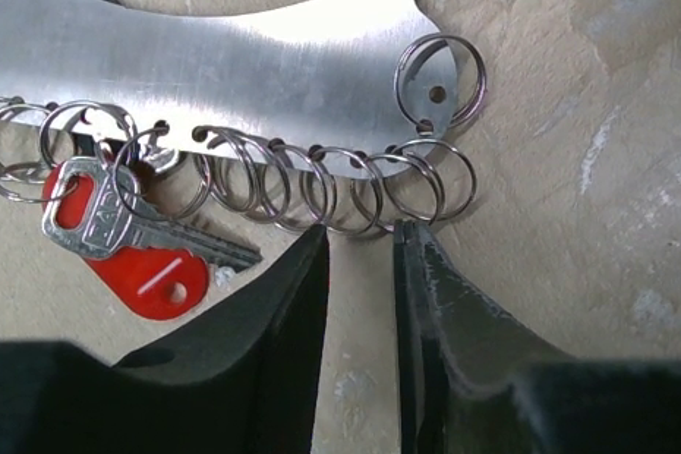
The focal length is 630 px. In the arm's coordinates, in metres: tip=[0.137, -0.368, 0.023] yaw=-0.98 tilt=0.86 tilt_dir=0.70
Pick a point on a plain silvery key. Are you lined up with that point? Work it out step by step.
Plain silvery key: pixel (112, 230)
Where the gripper would land, going straight down: (372, 230)
Gap right in the image: about -0.064 m
Gap up in the image: about 0.000 m
Image right, in the arm's axes = (cos(yaw), sin(yaw)) = (cos(-0.98), sin(-0.98)) = (0.557, -0.830)
Image up, in the arm's axes = (-sin(yaw), cos(yaw)) = (0.830, 0.557)
Move = gap right * image right + gap up * image up = -0.064 * (0.557, -0.830) + 0.000 * (0.830, 0.557) = (-0.036, 0.053) m
Target = tip + move = (0.137, -0.368) + (-0.036, 0.053) = (0.101, -0.315) m
Length of the move = sqrt((-0.036)^2 + 0.053^2) = 0.064 m
Lined up (within 0.02 m)? 0.064 >= 0.02, so no
